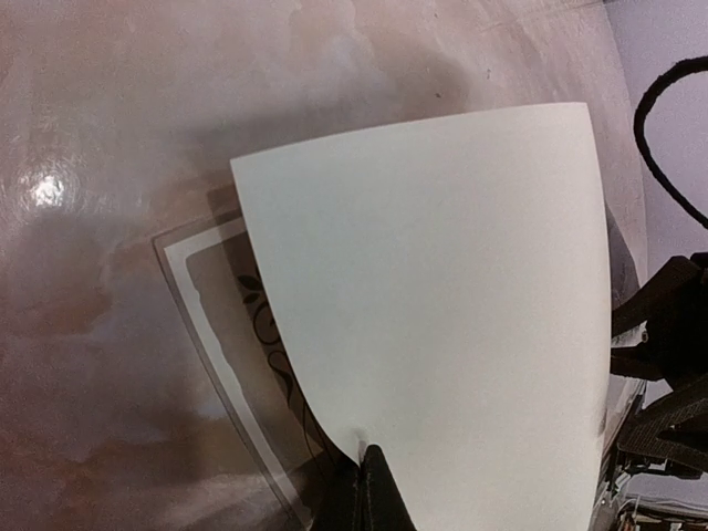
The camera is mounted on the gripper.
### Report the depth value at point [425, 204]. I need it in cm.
approx. 9.9cm

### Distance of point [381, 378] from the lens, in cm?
approx. 9.7cm

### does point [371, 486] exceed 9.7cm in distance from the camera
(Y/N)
N

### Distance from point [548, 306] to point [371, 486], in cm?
approx. 9.0cm

